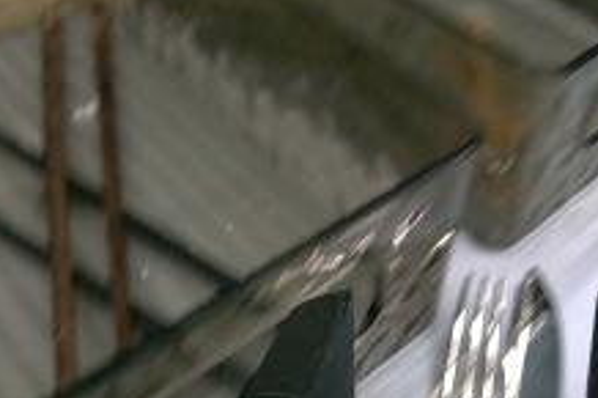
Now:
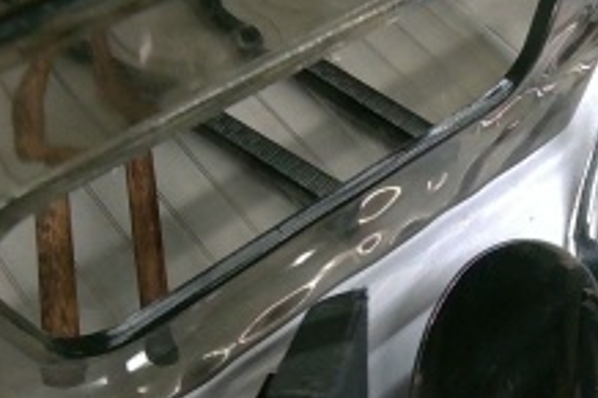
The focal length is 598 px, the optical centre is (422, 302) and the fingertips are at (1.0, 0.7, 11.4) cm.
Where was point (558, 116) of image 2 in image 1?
[425, 316]
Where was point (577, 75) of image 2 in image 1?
[437, 278]
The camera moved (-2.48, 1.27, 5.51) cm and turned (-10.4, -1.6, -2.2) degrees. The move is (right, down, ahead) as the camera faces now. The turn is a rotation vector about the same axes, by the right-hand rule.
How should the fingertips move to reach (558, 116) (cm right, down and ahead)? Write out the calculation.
In image 1: (425, 316)
Lens distortion: small
Without the rotation = (425, 316) rotated by (10.4, 1.6, 2.2) degrees = (443, 207)
Disparity in x = 443 - 558 = -115 px
Pixels from centre = 443 - 422 = 21 px
Depth = (focal length · move right - pixels from centre · move ahead) / disparity = (598 · (-2.48) - 21 · 5.51) / (-115) = (-1483.04 - 115.71) / (-115) = -1598.75 / (-115) = 13.9 cm
Right of the camera = (x - centre x) · depth / focal length = (558 - 422) · 13.9 / 598 = 3.2 cm
Down from the camera = (y - centre y) · depth / focal length = (116 - 302) · 13.9 / 598 = -4.3 cm
Offset = (right, down, depth) - fingertips = (3.2, -4.3, 13.9) - (1.0, 0.7, 11.4) = (2.2, -5.0, 2.5) cm
Between the fingers? no
